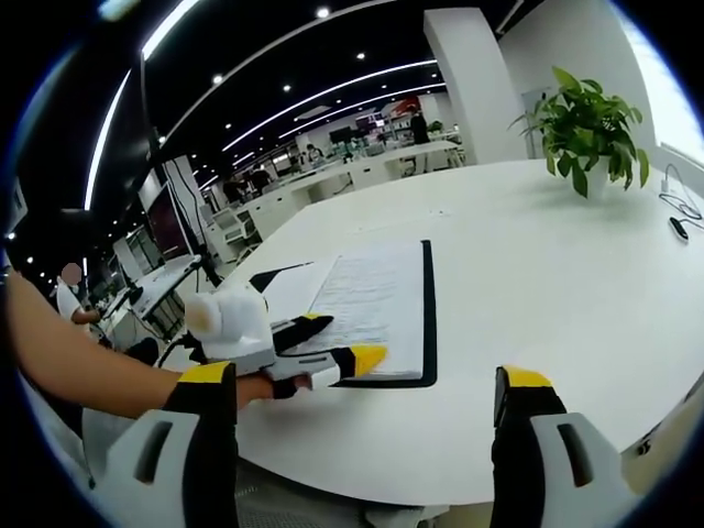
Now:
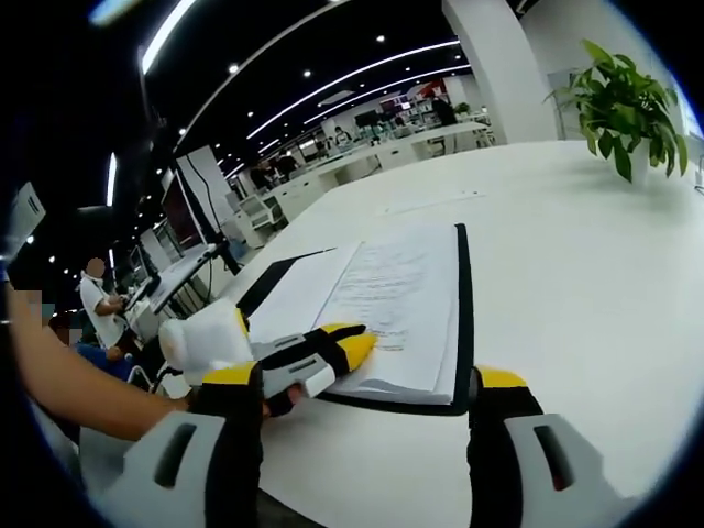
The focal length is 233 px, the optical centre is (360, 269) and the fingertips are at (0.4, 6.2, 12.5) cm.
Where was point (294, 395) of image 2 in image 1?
[299, 383]
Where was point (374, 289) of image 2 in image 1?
[352, 295]
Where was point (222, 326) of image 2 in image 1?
[250, 304]
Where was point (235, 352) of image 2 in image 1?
[262, 329]
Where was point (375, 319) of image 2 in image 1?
[354, 319]
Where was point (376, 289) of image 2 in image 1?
[354, 295]
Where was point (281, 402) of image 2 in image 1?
[287, 386]
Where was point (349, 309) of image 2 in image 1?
[332, 311]
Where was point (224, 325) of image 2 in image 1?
[252, 303]
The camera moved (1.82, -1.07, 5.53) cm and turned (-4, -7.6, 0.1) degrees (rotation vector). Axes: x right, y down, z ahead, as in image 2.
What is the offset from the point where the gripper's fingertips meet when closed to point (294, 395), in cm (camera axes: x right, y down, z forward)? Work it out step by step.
Same point in image 1: (299, 383)
Lens distortion: too large to triangulate
Estimated depth ≈ 16.9 cm
Right of the camera ≈ -5.6 cm
Down from the camera ≈ 10.5 cm
From the fingertips = (right, down, depth) − fingertips = (-5.6, 10.5, 16.9) − (0.4, 6.2, 12.5) = (-6.0, 4.3, 4.4) cm
Between the fingers? no
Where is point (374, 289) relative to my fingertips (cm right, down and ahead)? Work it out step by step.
Same point in image 1: (352, 295)
Lens distortion: small
Corrected for the turn = (352, 295) rotated by (4, 7.6, -0.1) degrees = (383, 279)
Parallax in y = 279 − 289 = -10 px
Pixels from centre = 279 − 269 = 10 px
Depth = (focal length × move down − pixels from centre × move ahead) ÷ parallax = (233 × (-1.07) − 10 × 5.53) ÷ (-10) = (-249.31 − 55.3) ÷ (-10) = -304.61 ÷ (-10) = 30.5 cm
Right of the camera = (x − centre x) × depth ÷ focal length = (374 − 360) × 30.5 ÷ 233 = 1.8 cm
Down from the camera = (y − centre y) × depth ÷ focal length = (289 − 269) × 30.5 ÷ 233 = 2.6 cm
From the fingertips = (right, down, depth) − fingertips = (1.8, 2.6, 30.5) − (0.4, 6.2, 12.5) = (1.4, -3.6, 18.0) cm
Between the fingers? no
